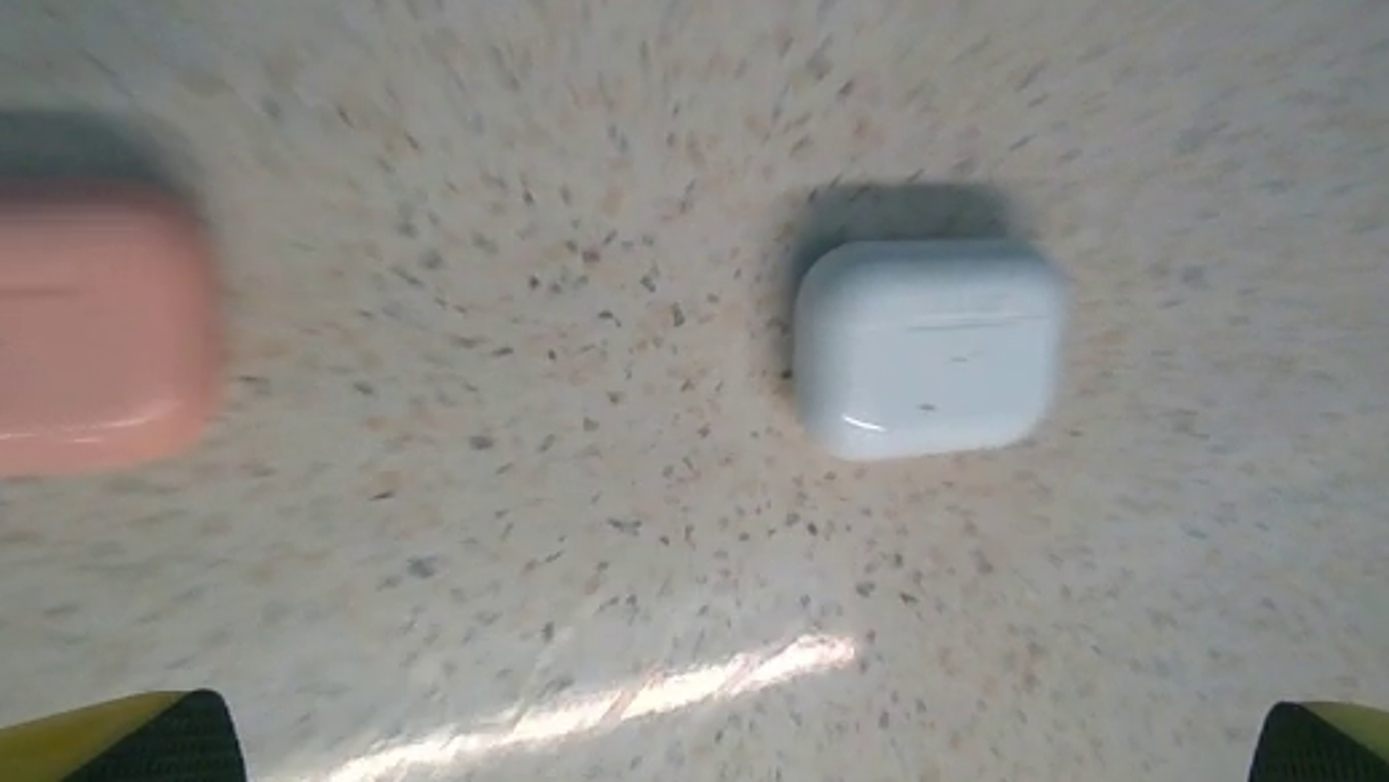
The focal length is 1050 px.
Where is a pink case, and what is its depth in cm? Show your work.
Position in the image: (36, 330)
Endpoints: (39, 186), (47, 473)
Apparent size = sqrt((47 - 39)**2 + (473 - 186)**2) = 287 px
Real size ~ 4.3 cm
Distance = focal length * real size / apparent size = 1050 * 4.3 / 287 = 15.7 cm
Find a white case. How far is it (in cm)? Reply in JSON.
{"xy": [930, 346], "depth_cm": 20.5}
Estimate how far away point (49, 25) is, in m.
0.16
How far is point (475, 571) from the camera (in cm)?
20.1
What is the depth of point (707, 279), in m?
0.21
